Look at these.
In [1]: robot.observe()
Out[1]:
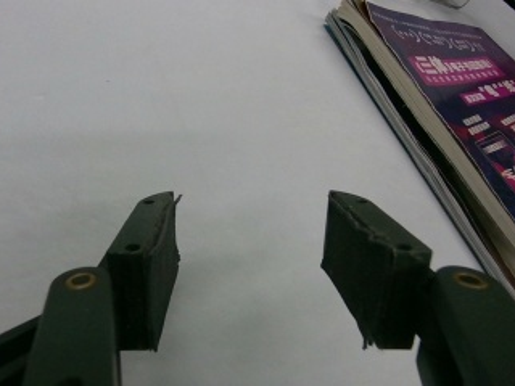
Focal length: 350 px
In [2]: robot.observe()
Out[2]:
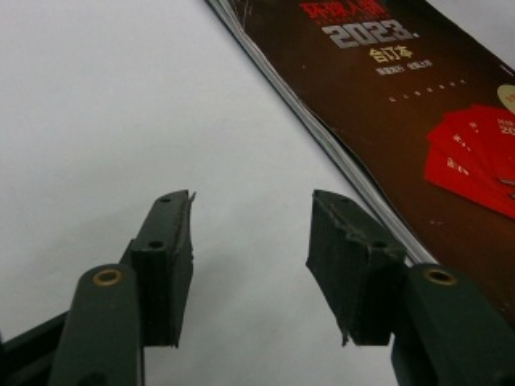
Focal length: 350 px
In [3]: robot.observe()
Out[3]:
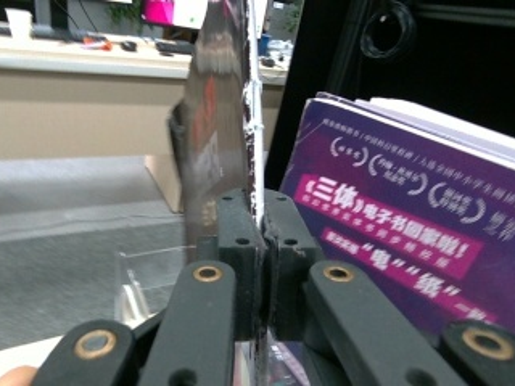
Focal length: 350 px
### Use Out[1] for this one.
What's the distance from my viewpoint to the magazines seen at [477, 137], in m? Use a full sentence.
The scene depth at the magazines seen at [477, 137] is 0.220 m.

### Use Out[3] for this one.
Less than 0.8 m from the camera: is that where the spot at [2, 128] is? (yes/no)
No.

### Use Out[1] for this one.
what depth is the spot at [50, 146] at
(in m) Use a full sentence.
The distance from the camera to the spot at [50, 146] is 0.127 m.

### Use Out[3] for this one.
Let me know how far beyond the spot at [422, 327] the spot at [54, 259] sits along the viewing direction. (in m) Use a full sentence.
From the camera, the spot at [54, 259] is more distant than the spot at [422, 327] by 1.097 m.

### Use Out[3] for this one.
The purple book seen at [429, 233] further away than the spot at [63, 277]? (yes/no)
No.

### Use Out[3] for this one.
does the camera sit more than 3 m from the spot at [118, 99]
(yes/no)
No.

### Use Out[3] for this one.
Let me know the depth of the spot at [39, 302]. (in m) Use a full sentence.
The camera sees the spot at [39, 302] at a depth of 1.123 m.

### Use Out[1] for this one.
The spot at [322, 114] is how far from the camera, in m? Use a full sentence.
The z-distance from the camera to the spot at [322, 114] is 0.211 m.

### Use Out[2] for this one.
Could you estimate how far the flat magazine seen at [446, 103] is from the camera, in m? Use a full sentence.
From the lens, the flat magazine seen at [446, 103] is about 0.233 m away.

